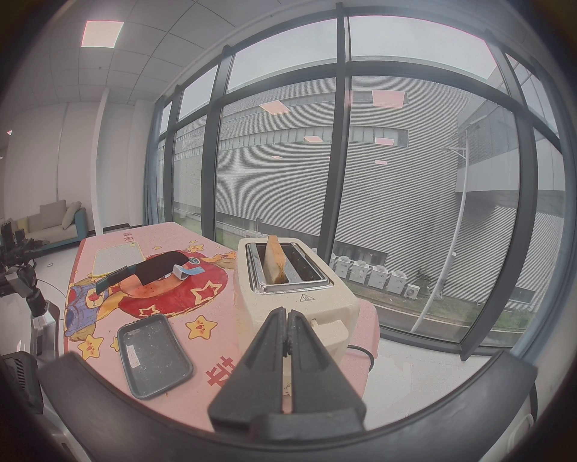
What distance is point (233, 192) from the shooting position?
163.0 centimetres

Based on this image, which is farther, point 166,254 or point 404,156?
point 404,156

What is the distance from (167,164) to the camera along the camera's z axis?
2.282 meters

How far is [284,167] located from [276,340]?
1.337m

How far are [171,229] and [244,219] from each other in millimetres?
889

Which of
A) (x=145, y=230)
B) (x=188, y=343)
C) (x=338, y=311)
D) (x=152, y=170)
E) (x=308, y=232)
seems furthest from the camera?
(x=152, y=170)

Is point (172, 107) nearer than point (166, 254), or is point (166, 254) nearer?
point (166, 254)

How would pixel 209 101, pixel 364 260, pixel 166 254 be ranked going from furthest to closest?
pixel 209 101 > pixel 364 260 > pixel 166 254

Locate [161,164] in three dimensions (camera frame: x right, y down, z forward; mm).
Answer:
(-2584, -1352, 2504)

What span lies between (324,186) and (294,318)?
44.36 inches

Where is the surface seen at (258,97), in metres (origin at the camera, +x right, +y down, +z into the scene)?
(-0.298, -1.333, 1.254)

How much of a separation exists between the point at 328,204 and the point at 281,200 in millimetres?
464

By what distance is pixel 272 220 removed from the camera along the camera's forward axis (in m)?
1.422

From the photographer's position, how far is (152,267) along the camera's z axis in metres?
0.334

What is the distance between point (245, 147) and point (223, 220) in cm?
87.9

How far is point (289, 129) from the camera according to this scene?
1171 millimetres

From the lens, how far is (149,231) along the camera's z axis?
681mm

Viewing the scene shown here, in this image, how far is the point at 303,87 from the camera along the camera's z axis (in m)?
1.022

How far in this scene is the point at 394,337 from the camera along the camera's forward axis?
957mm

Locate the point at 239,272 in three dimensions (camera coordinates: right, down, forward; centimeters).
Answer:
(-6.0, 5.2, 18.5)

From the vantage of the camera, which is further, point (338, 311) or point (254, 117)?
point (254, 117)

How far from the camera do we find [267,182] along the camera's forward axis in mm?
1379

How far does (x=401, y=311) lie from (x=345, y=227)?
2.683 ft
